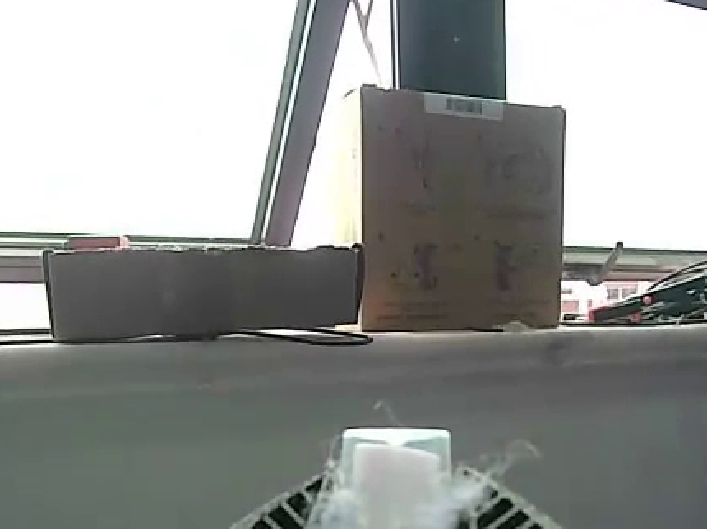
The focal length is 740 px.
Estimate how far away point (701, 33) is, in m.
1.209
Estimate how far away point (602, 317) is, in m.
0.730
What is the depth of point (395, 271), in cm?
60.2
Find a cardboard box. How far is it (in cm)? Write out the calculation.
Location: (449, 181)
Endpoints: (339, 207), (560, 213)
Size in the image = sqrt((560 - 339)^2 + (213 - 207)^2) = 221 px
Actual size ≈ 19.8 cm
Distance from the camera = focal length * actual size / size in the image = 740 * 19.8 / 221 = 66.3 cm
